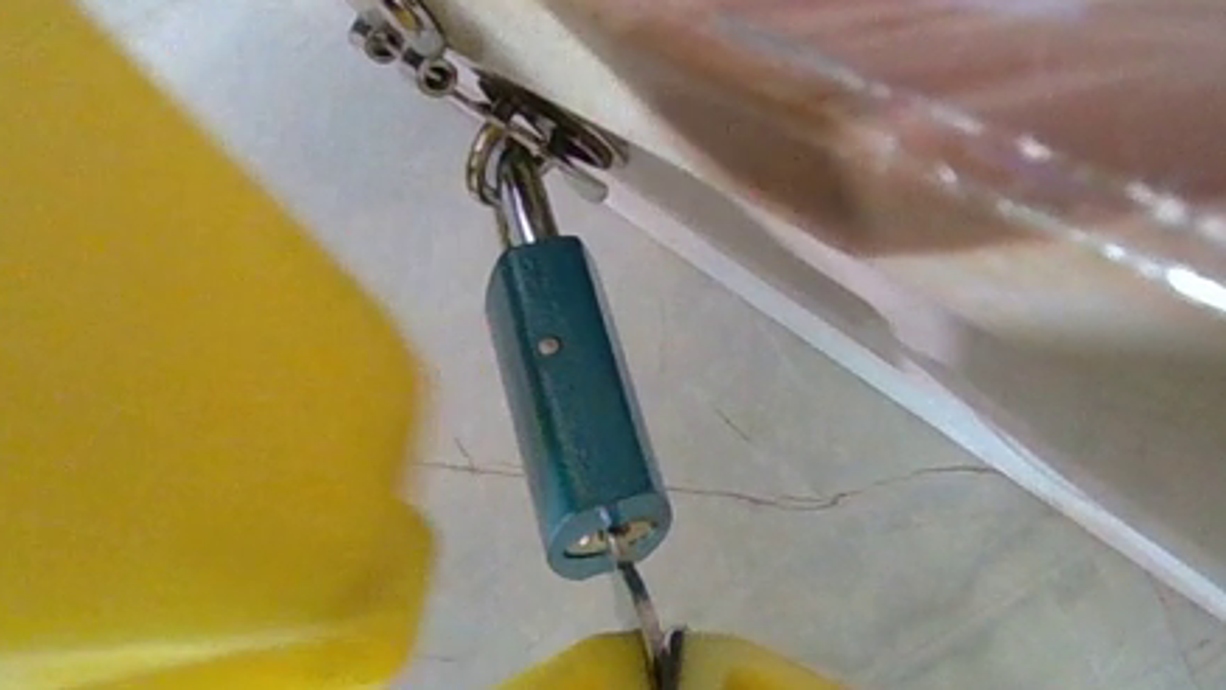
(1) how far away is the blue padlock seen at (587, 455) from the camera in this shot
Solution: 8.9 cm.
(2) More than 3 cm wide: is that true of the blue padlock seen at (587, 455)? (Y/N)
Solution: N.
